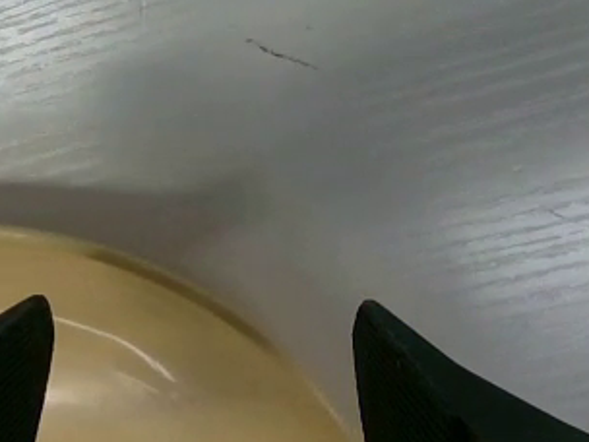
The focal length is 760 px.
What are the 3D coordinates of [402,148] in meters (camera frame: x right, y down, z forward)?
(0.025, -0.017, 0.183)

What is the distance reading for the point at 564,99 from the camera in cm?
18.2

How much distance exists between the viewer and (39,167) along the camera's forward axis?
17.6 centimetres

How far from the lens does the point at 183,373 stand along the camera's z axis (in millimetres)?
194

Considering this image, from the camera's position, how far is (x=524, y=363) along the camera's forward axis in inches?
7.95

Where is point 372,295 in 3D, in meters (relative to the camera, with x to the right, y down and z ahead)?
(0.019, 0.019, 0.193)

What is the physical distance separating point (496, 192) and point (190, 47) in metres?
0.081

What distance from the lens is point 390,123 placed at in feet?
0.593

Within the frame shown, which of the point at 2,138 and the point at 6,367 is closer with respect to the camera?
the point at 6,367

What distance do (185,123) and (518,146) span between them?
0.259ft

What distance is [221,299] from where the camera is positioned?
0.190m

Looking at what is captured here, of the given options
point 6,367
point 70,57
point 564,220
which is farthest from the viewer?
point 564,220

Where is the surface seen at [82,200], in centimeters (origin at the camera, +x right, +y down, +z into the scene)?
(-5.1, -0.5, 18.0)

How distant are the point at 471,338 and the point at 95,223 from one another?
0.099 meters

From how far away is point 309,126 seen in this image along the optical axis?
179 mm

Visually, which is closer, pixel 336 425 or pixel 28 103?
pixel 28 103

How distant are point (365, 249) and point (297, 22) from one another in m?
0.057

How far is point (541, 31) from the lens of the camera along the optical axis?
0.582 ft

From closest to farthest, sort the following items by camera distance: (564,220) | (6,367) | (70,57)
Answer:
1. (6,367)
2. (70,57)
3. (564,220)

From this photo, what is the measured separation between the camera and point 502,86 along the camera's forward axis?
0.180 meters

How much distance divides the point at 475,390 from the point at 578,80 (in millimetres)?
106

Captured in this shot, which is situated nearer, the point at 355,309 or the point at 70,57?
the point at 70,57
